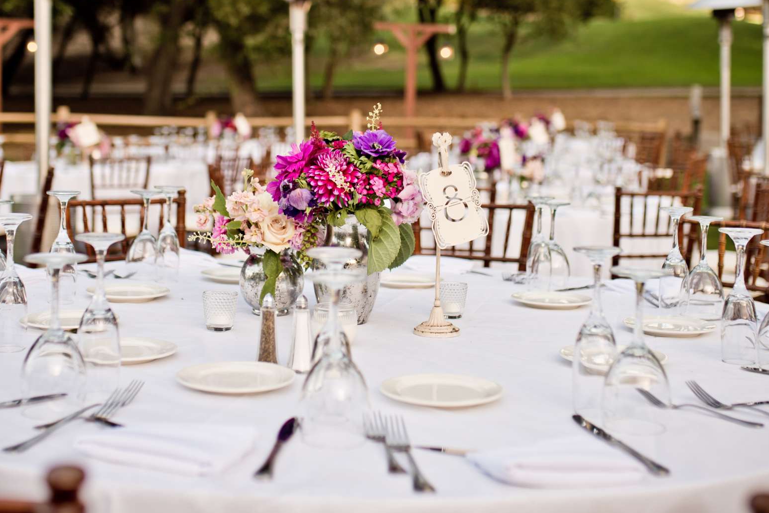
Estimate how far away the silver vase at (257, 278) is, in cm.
243.6
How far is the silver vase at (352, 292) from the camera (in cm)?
227.1
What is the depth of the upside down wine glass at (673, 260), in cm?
268.0
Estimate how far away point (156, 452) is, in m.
1.47
